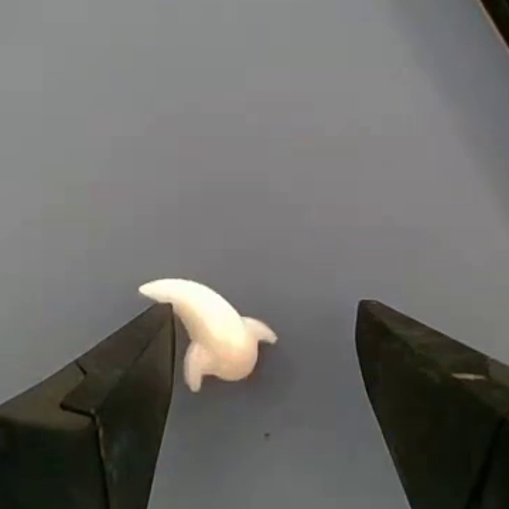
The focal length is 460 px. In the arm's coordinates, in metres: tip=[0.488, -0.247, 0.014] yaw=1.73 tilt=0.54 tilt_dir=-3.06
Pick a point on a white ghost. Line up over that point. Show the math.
White ghost: pixel (228, 334)
Where the gripper would land: (261, 331)
Offset right in the image ~ -0.009 m
Offset up in the image ~ -0.001 m
Image right, in the arm's axes = (cos(yaw), sin(yaw)) = (cos(1.73), sin(1.73)) = (-0.159, 0.987)
Image up, in the arm's axes = (-sin(yaw), cos(yaw)) = (-0.987, -0.159)
Move = offset right * image right + offset up * image up = -0.009 * (-0.159, 0.987) + (-0.001) * (-0.987, -0.159) = (0.002, -0.009) m
New position = tip + move = (0.488, -0.247) + (0.002, -0.009) = (0.490, -0.256) m
Length of the move = sqrt(0.002**2 + (-0.009)**2) = 0.009 m
Lined up to begin with (within 0.02 m)? 0.009 < 0.02, so yes
